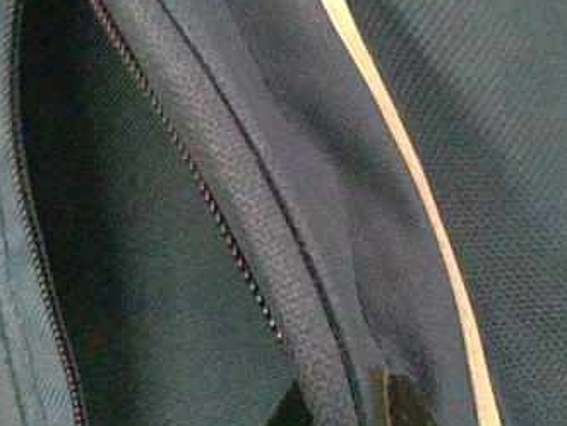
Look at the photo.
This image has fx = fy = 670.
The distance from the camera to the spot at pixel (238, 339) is 0.131 meters.
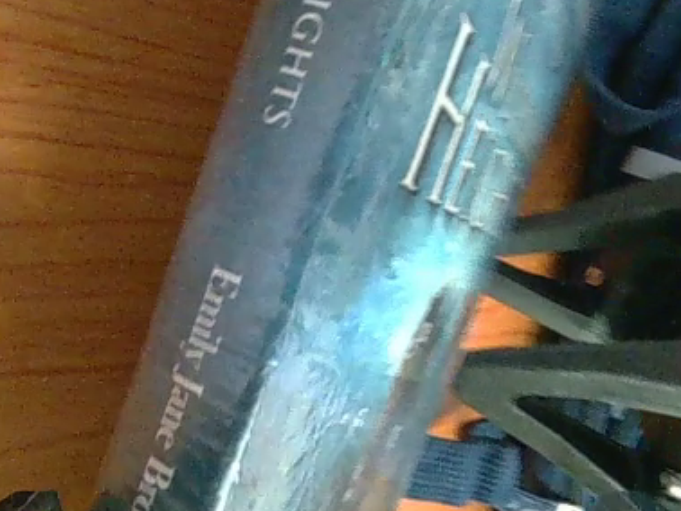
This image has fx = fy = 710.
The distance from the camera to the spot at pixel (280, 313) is 0.082 meters.
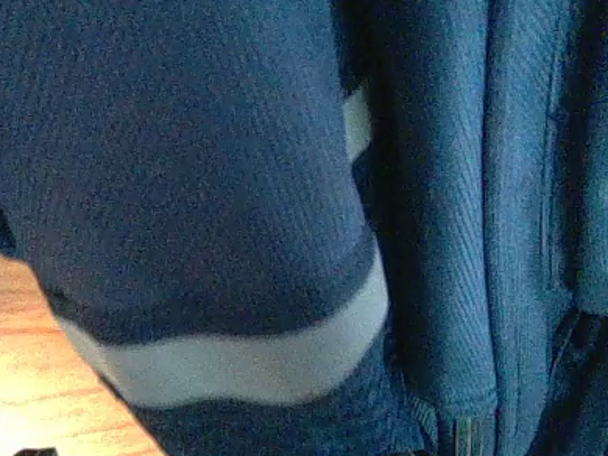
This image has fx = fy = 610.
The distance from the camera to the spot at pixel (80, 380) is 0.129 meters.
